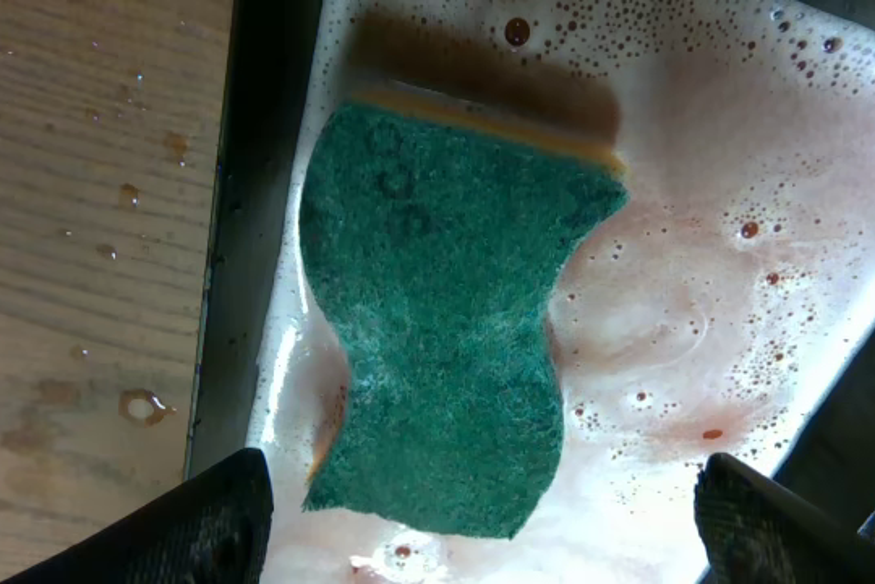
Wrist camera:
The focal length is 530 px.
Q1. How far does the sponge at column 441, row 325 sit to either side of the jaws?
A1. 0.4 inches left

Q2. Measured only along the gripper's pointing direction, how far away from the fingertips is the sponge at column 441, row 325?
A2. 1.7 inches

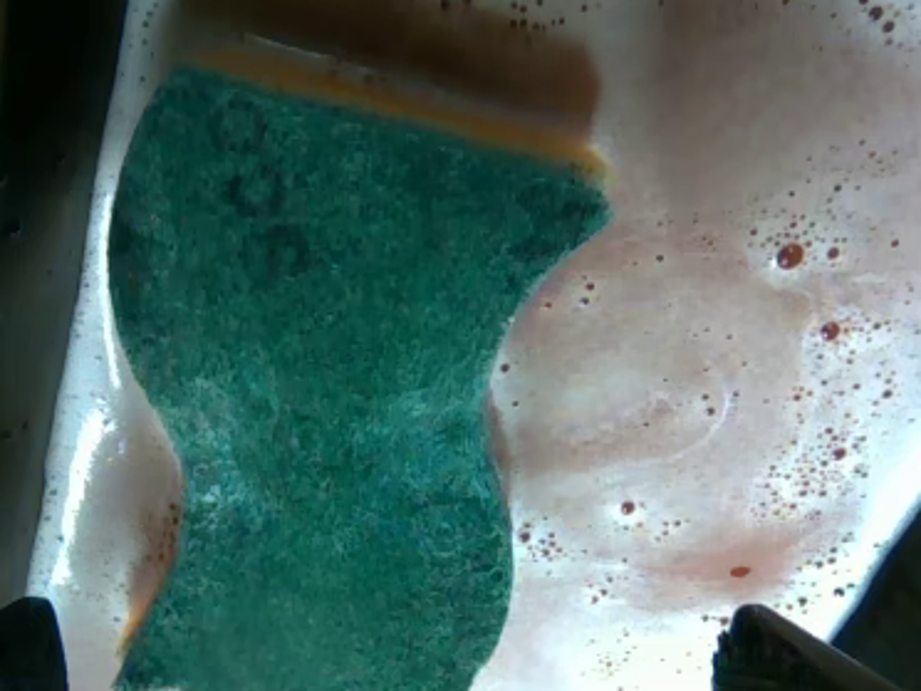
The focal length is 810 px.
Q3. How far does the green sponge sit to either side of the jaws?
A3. 0.5 inches left

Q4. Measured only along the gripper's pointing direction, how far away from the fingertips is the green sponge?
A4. 1.9 inches

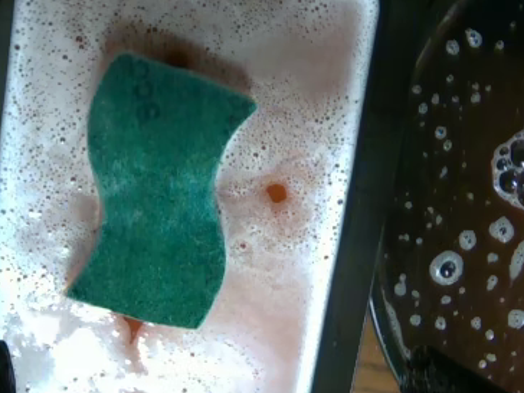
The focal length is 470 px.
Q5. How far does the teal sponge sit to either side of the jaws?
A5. 0.8 inches left

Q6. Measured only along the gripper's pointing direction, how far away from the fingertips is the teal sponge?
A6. 4.8 inches

